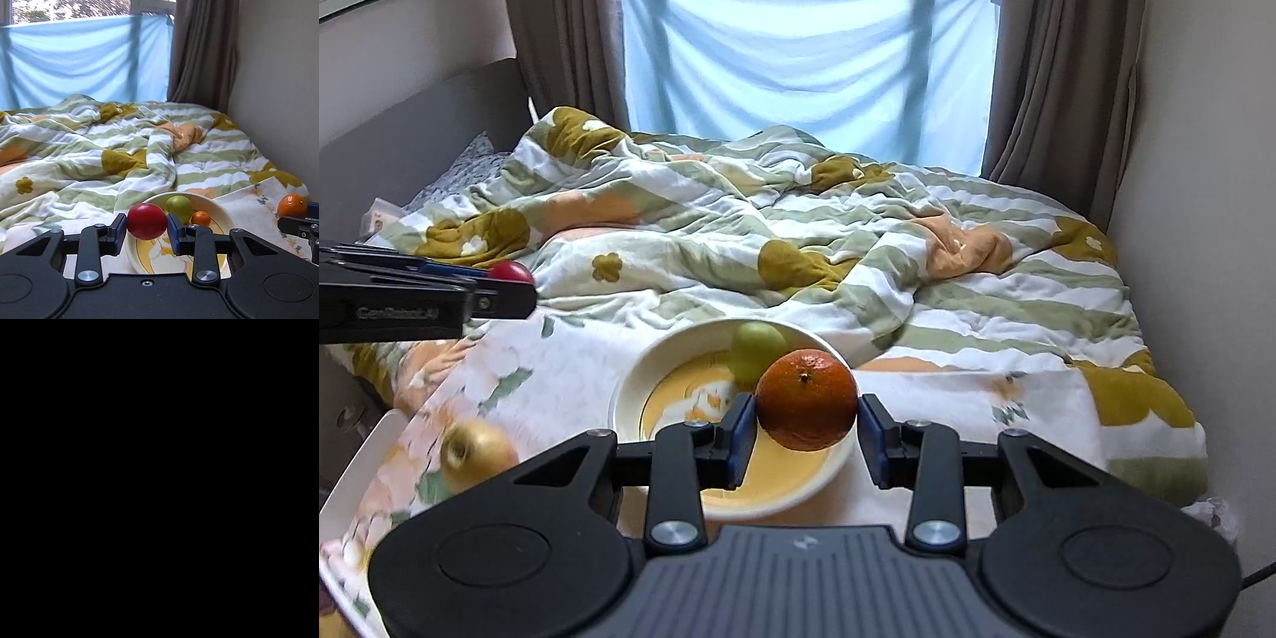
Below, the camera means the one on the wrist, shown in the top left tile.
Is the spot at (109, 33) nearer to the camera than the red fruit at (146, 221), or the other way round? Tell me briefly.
The red fruit at (146, 221) is closer.
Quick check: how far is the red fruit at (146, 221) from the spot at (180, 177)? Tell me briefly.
Best guess: 61.5 cm.
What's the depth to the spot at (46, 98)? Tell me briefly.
The camera is 122.7 cm from the spot at (46, 98).
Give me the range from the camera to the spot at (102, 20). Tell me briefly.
Approximately 104.5 cm.
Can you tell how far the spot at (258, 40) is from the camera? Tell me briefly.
The spot at (258, 40) sits about 93.0 cm away.
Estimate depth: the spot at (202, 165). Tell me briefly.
Estimated at 81.5 cm.
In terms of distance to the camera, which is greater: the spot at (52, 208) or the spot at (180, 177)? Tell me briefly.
That's the spot at (180, 177).
